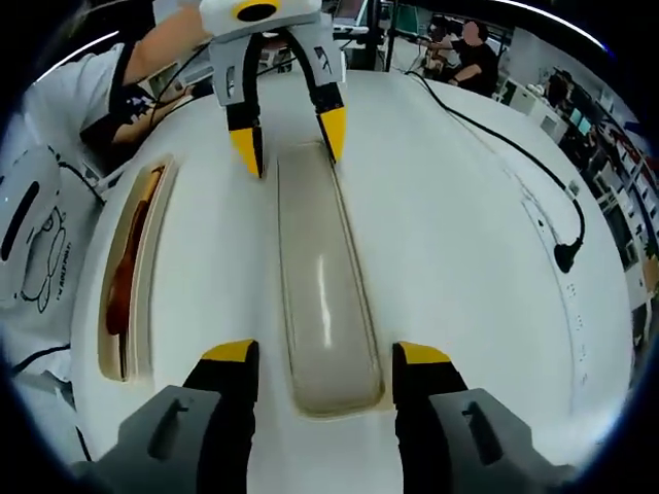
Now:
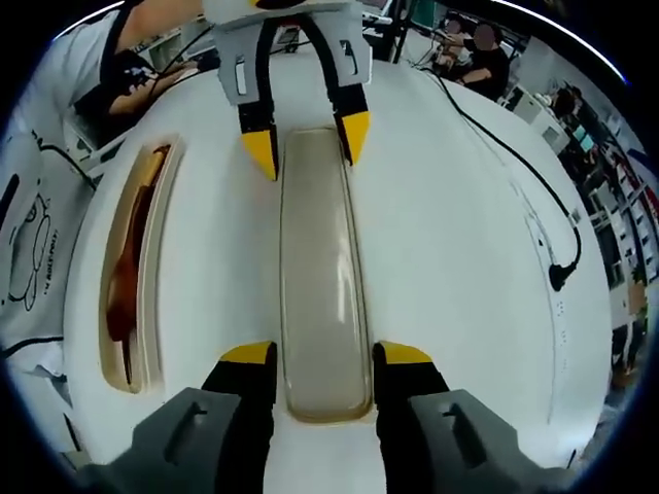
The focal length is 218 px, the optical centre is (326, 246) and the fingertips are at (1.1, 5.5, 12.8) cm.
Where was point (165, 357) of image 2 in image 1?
[155, 349]
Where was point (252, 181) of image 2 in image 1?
[247, 191]
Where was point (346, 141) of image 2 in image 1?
[327, 139]
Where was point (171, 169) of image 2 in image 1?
[166, 185]
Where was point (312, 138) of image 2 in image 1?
[305, 150]
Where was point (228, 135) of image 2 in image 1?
[223, 153]
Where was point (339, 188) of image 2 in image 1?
[331, 192]
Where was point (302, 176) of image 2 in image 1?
[294, 181]
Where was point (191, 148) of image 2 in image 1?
[185, 166]
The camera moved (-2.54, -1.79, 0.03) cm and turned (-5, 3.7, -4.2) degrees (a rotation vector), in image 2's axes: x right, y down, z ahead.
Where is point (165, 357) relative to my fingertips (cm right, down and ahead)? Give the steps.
In image 1: (155, 349)
Lens distortion: large, but it has little effect on this depth
With the camera's turn undone = (155, 349) rotated by (5, -3.7, 4.2) degrees = (131, 318)
Disparity in y = 318 - 357 = -39 px
Pixels from centre = 318 - 246 = 72 px
Depth = (focal length * move down - pixels from centre * move ahead) / disparity = (218 * (-1.79) - 72 * 0.03) / (-39) = (-390.22 - 2.16) / (-39) = -392.38 / (-39) = 10.1 cm
Right of the camera: about -10.8 cm
Down from the camera: about 7.4 cm
From the fingertips = (right, down, depth) - fingertips = (-10.8, 7.4, 10.1) - (1.1, 5.5, 12.8) = (-11.9, 1.9, -2.7) cm
Between the fingers? no
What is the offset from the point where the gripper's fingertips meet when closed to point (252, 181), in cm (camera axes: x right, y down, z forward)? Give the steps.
In image 1: (247, 191)
Lens distortion: too large to triangulate
Estimated depth: about 17.0 cm
Right of the camera: about -6.2 cm
Down from the camera: about -5.5 cm
From the fingertips = (right, down, depth) - fingertips = (-6.2, -5.5, 17.0) - (1.1, 5.5, 12.8) = (-7.3, -11.0, 4.2) cm
Between the fingers? no
